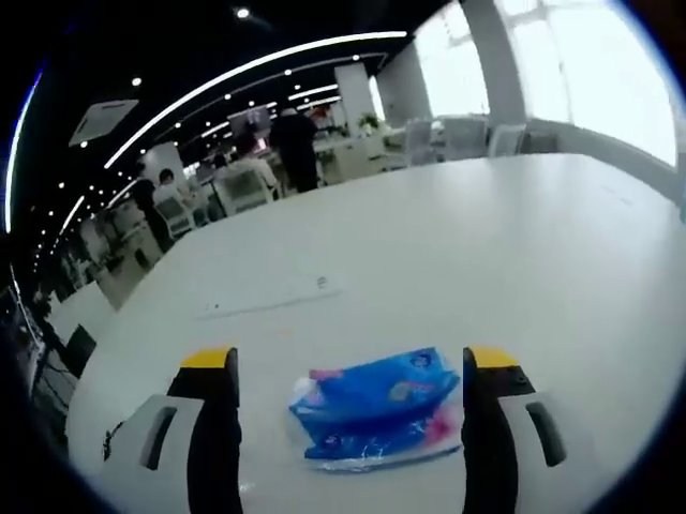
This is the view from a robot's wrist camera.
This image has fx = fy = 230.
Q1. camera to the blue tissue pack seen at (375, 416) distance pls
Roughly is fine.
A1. Around 0.13 m.

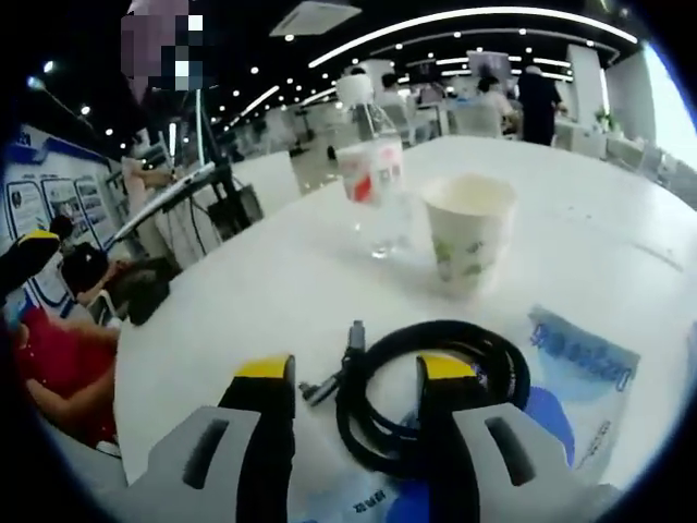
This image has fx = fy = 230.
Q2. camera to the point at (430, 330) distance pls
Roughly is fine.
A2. Around 0.14 m.

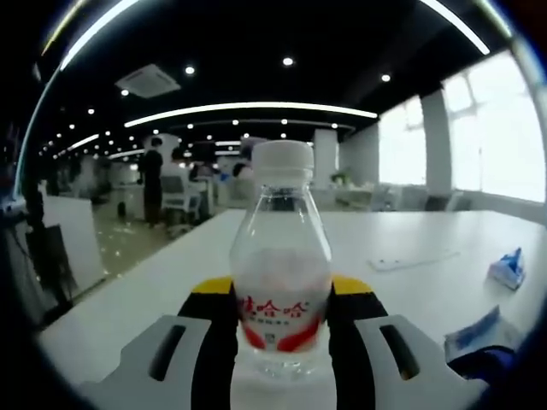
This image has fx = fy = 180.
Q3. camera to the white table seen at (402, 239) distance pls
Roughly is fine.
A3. Around 0.43 m.

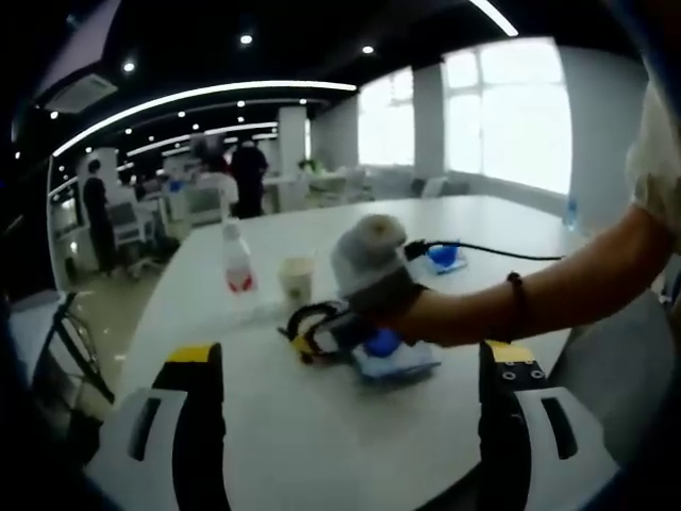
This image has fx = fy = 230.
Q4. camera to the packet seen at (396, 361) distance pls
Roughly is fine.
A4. Around 0.28 m.

